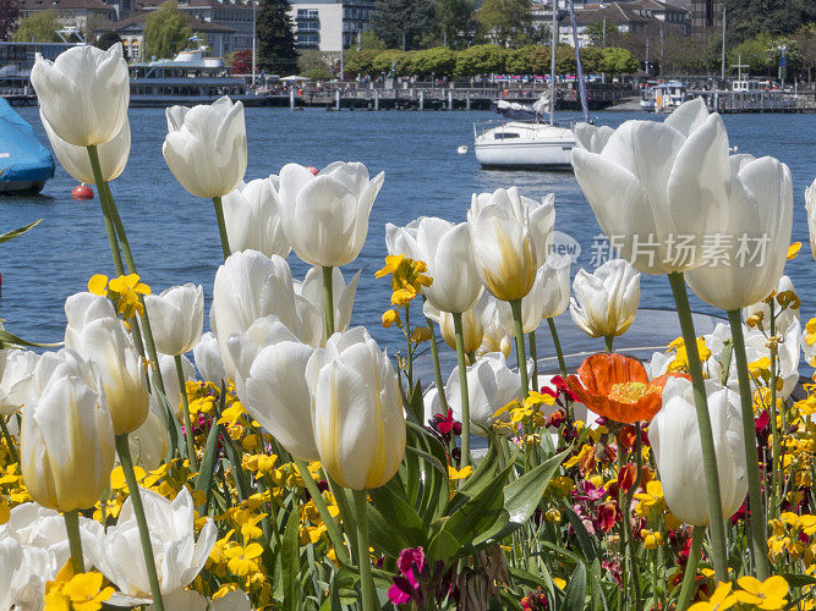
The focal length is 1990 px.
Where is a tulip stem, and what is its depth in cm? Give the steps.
Pixel: (702, 427)
Opposite edges: (678, 273), (724, 581)
Size in the image = √((724 - 678)² + (581 - 273)²) = 311 px
True size ≈ 16.9 cm
Distance = focal length · true size / size in the image = 1990 · 16.9 / 311 = 108.1 cm
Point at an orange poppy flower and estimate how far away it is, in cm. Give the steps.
Pixel: (618, 387)
Opposite edges: (569, 375), (662, 402)
Size in the image = √((662 - 569)² + (402 - 375)²) = 97 px
True size ≈ 5.4 cm
Distance = focal length · true size / size in the image = 1990 · 5.4 / 97 = 110.8 cm
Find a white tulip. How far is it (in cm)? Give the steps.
Pixel: (658, 186)
Opposite edges: (658, 122), (658, 273)
Size in the image = 273 - 122 = 151 px
True size ≈ 8.2 cm
Distance = focal length · true size / size in the image = 1990 · 8.2 / 151 = 108.1 cm
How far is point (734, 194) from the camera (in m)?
1.081
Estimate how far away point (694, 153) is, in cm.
107.8
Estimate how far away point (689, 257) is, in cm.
108.0
